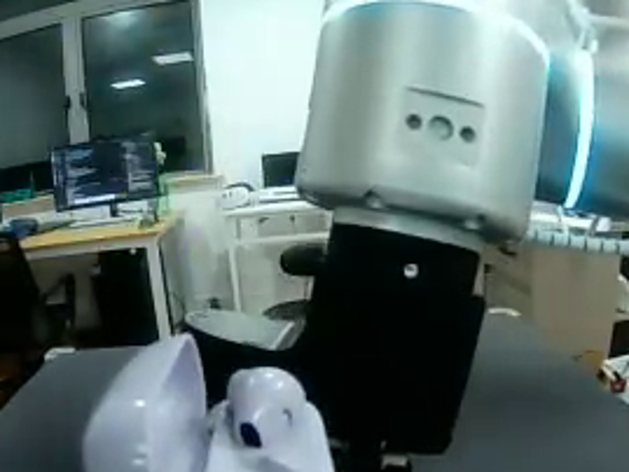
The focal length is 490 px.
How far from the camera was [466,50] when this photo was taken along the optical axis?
15.2cm

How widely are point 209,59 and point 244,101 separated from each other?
327 millimetres

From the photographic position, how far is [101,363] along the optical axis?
1.963 ft

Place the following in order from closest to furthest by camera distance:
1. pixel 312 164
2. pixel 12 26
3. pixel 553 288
1. pixel 312 164
2. pixel 553 288
3. pixel 12 26

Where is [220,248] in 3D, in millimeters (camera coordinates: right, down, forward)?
(-510, 67, 2661)

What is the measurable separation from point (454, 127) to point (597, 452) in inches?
13.69

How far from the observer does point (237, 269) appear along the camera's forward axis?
244.2cm

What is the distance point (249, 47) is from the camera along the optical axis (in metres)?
2.684

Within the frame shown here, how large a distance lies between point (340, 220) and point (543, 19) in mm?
116

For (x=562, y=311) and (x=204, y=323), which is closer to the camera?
(x=204, y=323)

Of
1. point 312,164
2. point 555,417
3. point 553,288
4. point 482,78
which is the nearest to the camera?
point 482,78

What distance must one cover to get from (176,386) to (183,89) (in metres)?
2.979

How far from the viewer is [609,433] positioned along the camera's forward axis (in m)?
0.365

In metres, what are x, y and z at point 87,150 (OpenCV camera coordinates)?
(-1.144, -0.463, 2.310)

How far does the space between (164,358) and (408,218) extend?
3.95 inches

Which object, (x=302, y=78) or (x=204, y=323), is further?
(x=302, y=78)

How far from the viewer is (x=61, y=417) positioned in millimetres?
451

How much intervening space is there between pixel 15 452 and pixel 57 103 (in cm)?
292.7

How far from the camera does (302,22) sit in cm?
268.8

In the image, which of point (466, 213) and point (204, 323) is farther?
point (204, 323)

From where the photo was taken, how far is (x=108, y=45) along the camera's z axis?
107.52 inches

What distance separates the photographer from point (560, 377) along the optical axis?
1.580 feet

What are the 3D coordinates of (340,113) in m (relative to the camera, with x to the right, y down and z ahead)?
(0.009, -0.043, 0.169)
